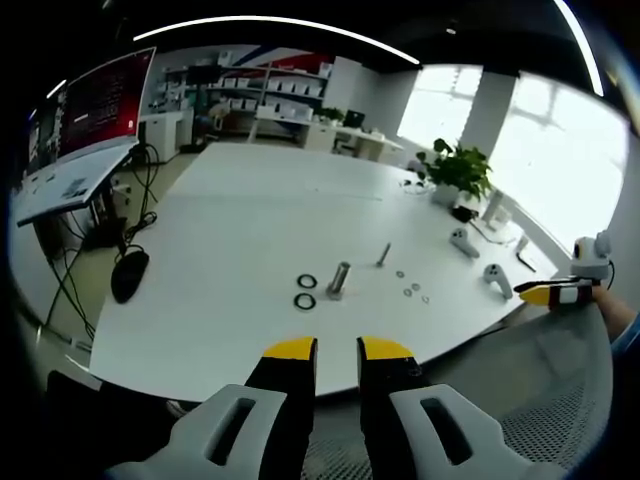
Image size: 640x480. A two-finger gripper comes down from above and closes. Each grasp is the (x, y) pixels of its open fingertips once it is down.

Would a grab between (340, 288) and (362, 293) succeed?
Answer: No

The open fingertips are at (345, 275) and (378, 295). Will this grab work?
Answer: No

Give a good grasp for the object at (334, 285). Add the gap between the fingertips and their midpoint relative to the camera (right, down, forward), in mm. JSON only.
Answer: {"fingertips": [[328, 271], [352, 286]], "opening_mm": 47, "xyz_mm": [12, 58, 343]}

